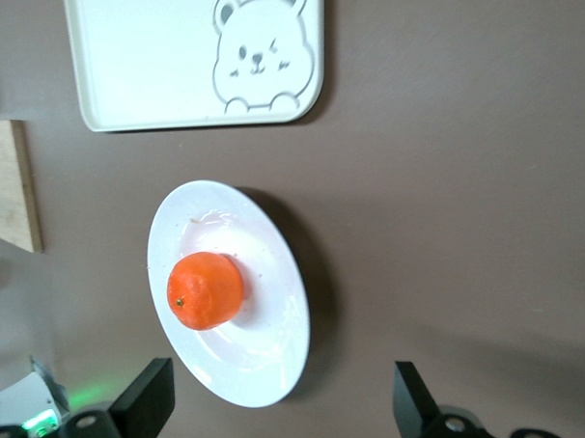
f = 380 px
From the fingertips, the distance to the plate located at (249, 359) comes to 235 millimetres.
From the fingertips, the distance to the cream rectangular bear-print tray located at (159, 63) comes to 360 millimetres.
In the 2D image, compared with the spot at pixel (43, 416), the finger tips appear higher.
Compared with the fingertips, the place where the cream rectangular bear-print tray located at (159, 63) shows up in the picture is higher.
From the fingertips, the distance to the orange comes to 195 millimetres.
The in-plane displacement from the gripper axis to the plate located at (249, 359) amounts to 51 millimetres to the left and 95 millimetres down.
